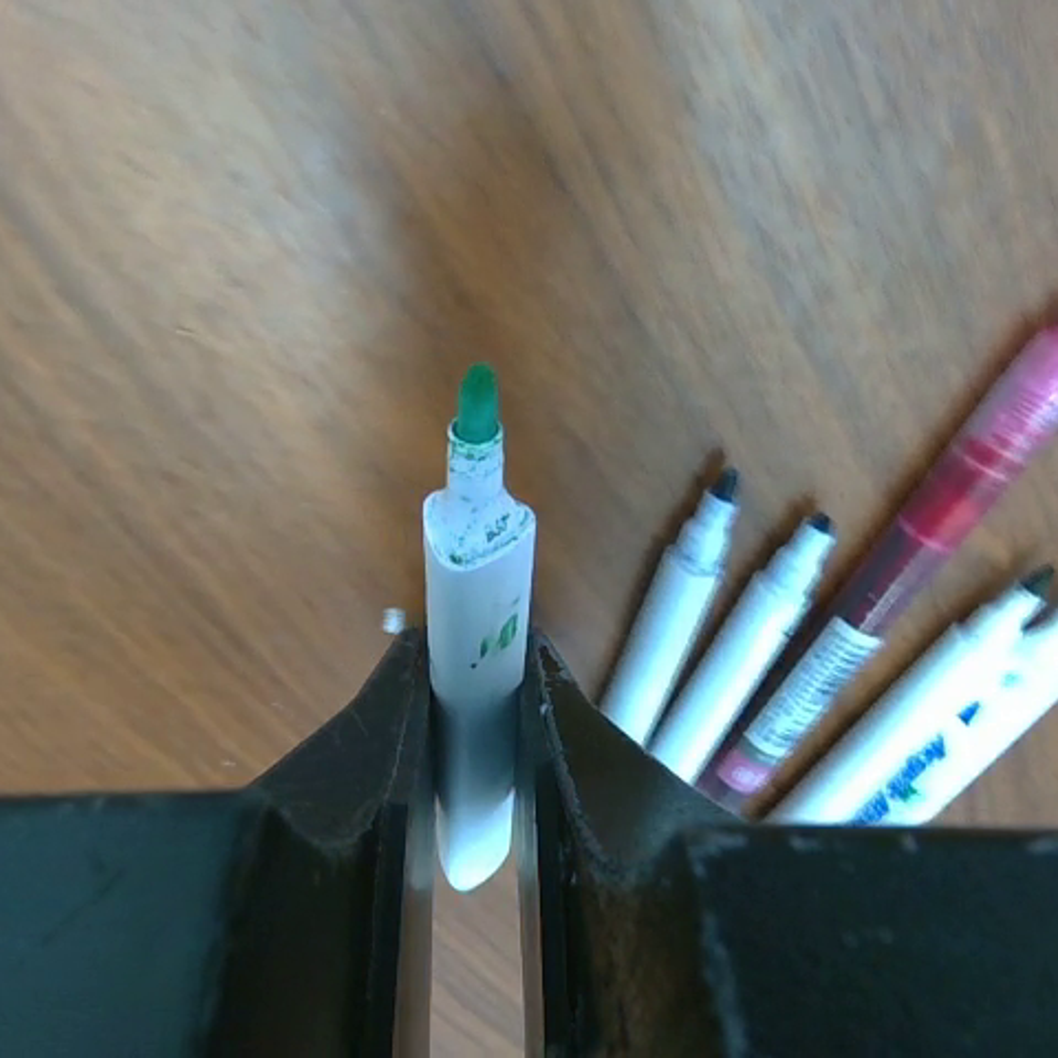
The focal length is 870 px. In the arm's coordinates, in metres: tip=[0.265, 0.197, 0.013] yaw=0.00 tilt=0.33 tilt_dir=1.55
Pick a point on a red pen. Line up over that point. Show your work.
Red pen: pixel (1032, 397)
Going straight down, the gripper lands at: (476, 646)
Offset right in the picture: about 0.077 m
Offset up in the picture: about 0.049 m
Picture right, in the arm's axes = (cos(yaw), sin(yaw)) = (cos(0.00), sin(0.00)) = (1.000, 0.000)
Picture up, in the arm's axes = (-sin(yaw), cos(yaw)) = (0.000, 1.000)
Move = offset right * picture right + offset up * picture up = 0.077 * (1.000, 0.000) + 0.049 * (0.000, 1.000) = (0.077, 0.049) m
Goal = tip + move = (0.265, 0.197) + (0.077, 0.049) = (0.342, 0.246) m
Length of the move = sqrt(0.077^2 + 0.049^2) = 0.091 m
Lined up before the move (within 0.02 m)? 0.091 >= 0.02, so no
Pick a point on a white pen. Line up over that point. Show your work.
White pen: pixel (763, 618)
Going straight down, the gripper lands at: (476, 646)
Offset right in the picture: about 0.046 m
Offset up in the picture: about 0.010 m
Picture right, in the arm's axes = (cos(yaw), sin(yaw)) = (cos(0.00), sin(0.00)) = (1.000, 0.000)
Picture up, in the arm's axes = (-sin(yaw), cos(yaw)) = (0.000, 1.000)
Move = offset right * picture right + offset up * picture up = 0.046 * (1.000, 0.000) + 0.010 * (0.000, 1.000) = (0.046, 0.010) m
Goal = tip + move = (0.265, 0.197) + (0.046, 0.010) = (0.311, 0.207) m
Length of the move = sqrt(0.046^2 + 0.010^2) = 0.047 m
Lined up before the move (within 0.02 m)? 0.047 >= 0.02, so no
